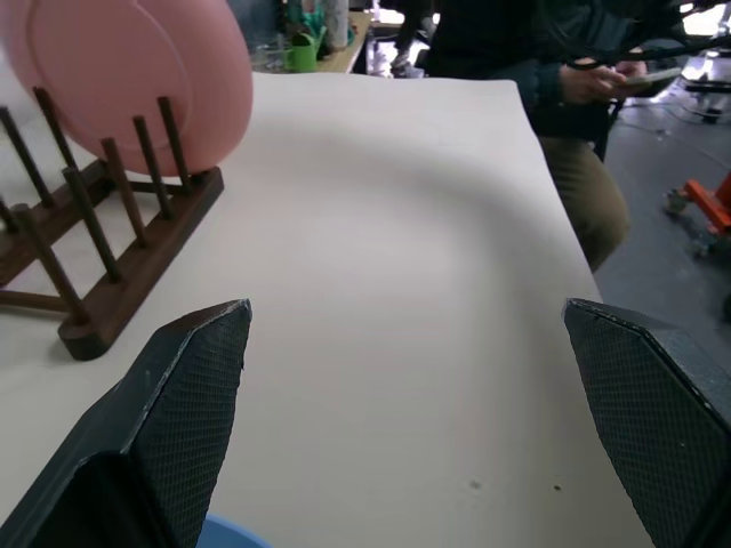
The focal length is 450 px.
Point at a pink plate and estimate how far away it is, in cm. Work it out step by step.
Pixel: (105, 57)
Edge pixels: (25, 87), (250, 87)
Apparent span = 250 - 25 = 225 px
Real span ≈ 17.6 cm
Distance from the camera = focal length × real span / apparent span = 450 × 17.6 / 225 = 35.2 cm
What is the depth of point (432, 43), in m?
0.976
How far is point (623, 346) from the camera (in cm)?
7.9
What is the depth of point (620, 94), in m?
0.810
